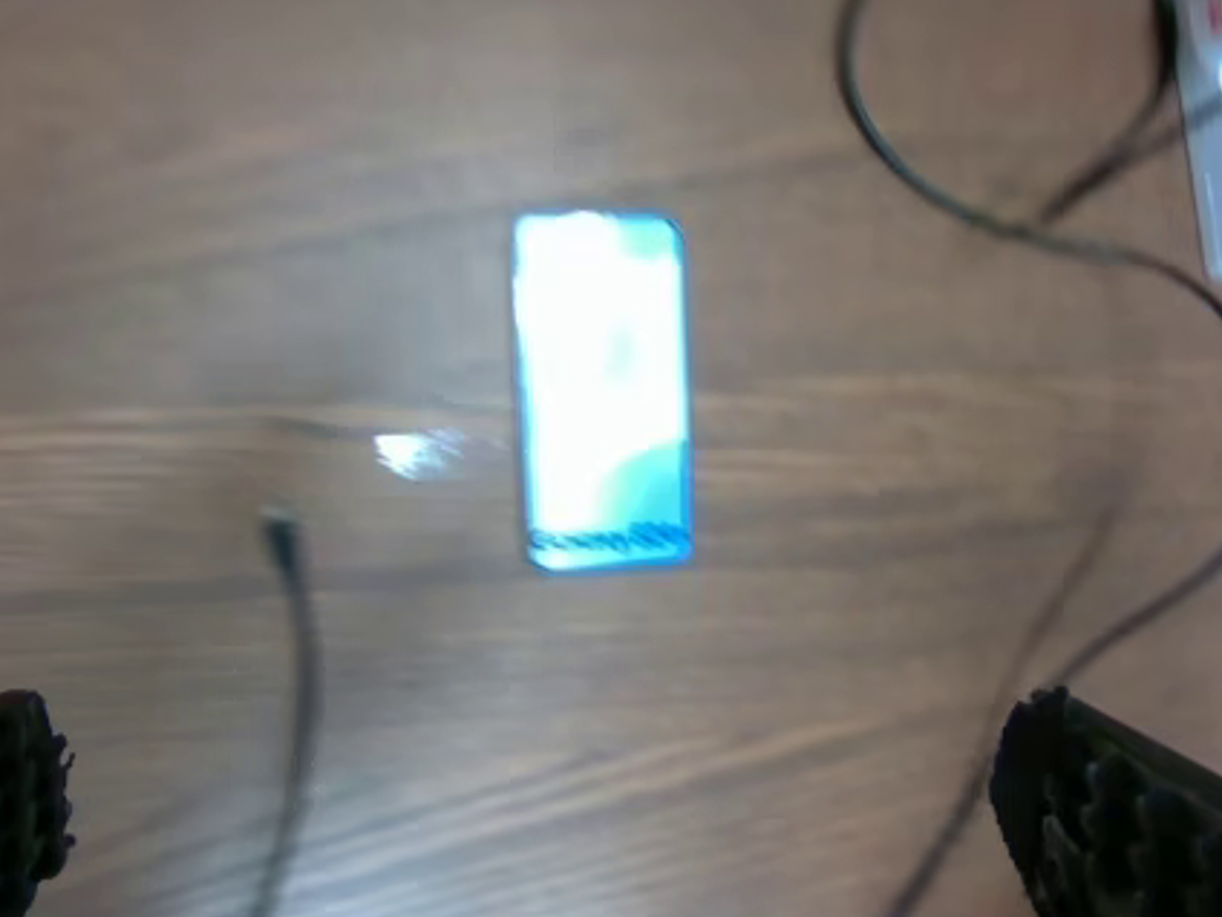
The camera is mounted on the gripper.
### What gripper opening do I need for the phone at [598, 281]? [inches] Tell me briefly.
About 3.0 inches across.

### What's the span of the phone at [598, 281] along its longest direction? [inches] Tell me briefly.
6.3 inches end to end.

